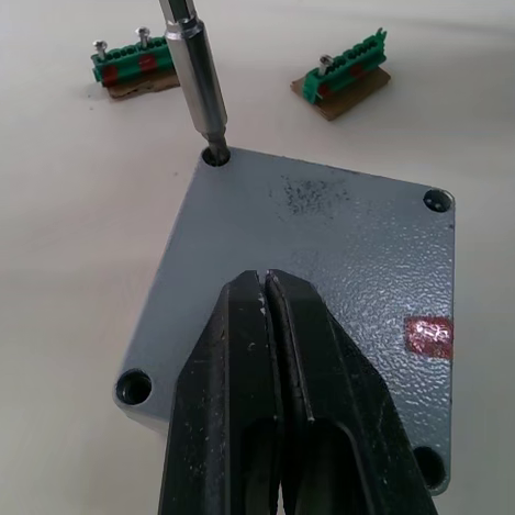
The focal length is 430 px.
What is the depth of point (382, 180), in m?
0.114
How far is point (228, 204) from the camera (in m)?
0.110
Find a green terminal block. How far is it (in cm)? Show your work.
Position in the image: (336, 73)
Endpoints: (302, 89), (383, 45)
Size in pixels = √((383 - 302)² + (89 - 45)²) = 92 px
Physical size ≈ 4.2 cm
Depth = focal length · physical size / size in pixels = 430 · 4.2 / 92 = 19.6 cm
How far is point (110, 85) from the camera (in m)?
0.201
